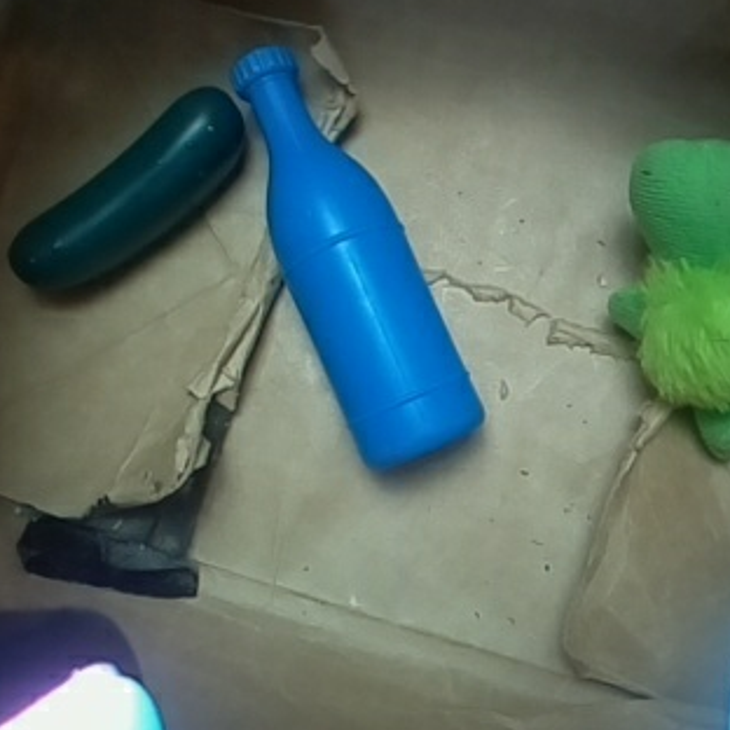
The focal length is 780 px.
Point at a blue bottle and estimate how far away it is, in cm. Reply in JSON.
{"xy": [356, 281], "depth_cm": 18.6}
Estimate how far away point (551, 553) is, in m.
0.203
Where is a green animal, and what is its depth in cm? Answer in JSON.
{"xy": [726, 321], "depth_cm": 16.9}
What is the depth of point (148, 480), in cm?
18.6
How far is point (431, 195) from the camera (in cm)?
21.6
